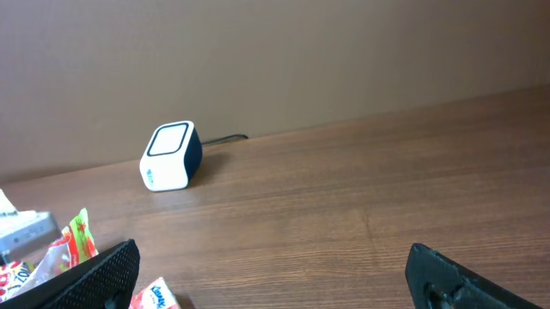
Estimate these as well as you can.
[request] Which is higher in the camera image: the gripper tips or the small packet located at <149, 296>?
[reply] The gripper tips.
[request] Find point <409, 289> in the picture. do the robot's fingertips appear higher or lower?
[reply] Higher.
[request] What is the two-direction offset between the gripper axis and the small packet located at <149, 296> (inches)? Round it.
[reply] Left by 5 inches / down by 6 inches.
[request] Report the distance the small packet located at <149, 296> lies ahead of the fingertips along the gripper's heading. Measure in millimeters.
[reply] 112 millimeters.
